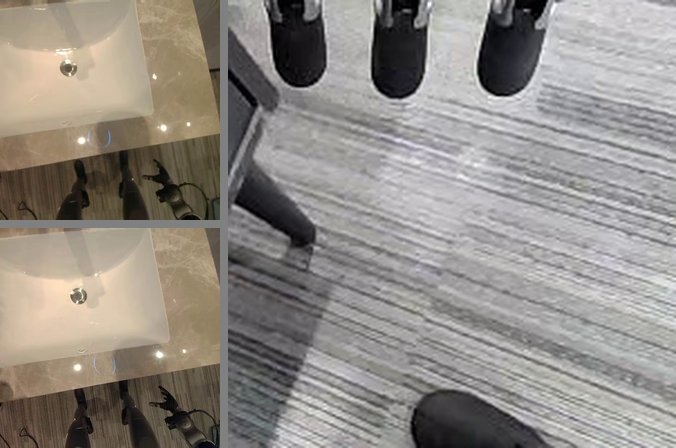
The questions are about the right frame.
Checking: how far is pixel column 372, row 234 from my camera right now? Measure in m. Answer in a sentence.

Looking through the camera, pixel column 372, row 234 is about 0.628 meters away.

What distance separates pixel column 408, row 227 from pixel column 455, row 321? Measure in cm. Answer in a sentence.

The estimated distance from pixel column 455, row 321 to pixel column 408, row 227 is 9.4 centimeters.

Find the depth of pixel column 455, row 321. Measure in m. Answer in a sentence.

The camera is separated from pixel column 455, row 321 by 0.596 meters.

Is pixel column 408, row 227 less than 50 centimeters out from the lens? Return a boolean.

false

